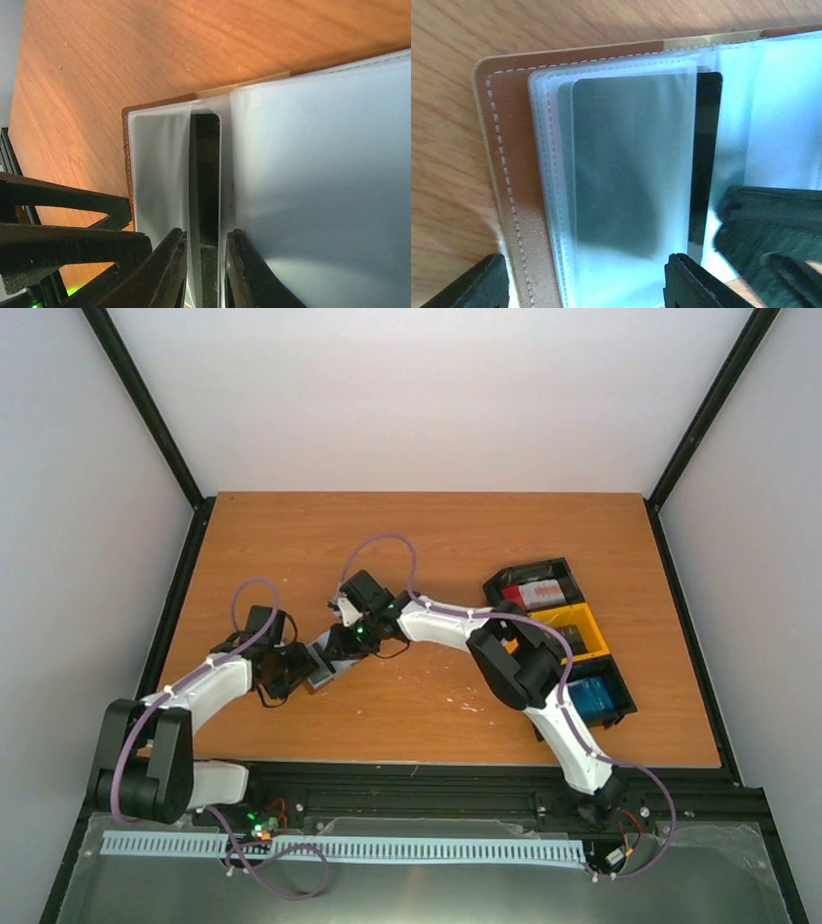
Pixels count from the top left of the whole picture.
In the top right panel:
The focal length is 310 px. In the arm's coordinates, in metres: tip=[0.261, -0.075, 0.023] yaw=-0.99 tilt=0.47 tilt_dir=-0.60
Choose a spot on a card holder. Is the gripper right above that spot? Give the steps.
Card holder: at (509, 168)
Going straight down, the gripper lands at: (582, 268)
Error right in the image ≈ -0.019 m
Error up in the image ≈ 0.033 m
Image right, in the arm's axes = (cos(yaw), sin(yaw)) = (cos(-0.99), sin(-0.99)) = (0.549, -0.836)
Image up, in the arm's axes = (-sin(yaw), cos(yaw)) = (0.836, 0.549)
Move = error right × image right + error up × image up = -0.019 × (0.549, -0.836) + 0.033 × (0.836, 0.549) = (0.017, 0.034) m
Goal = tip + move = (0.261, -0.075) + (0.017, 0.034) = (0.278, -0.041) m
Distance to move = √(0.017² + 0.034²) = 0.038 m
Lined up (within 0.02 m)? 0.038 ≥ 0.02, so no
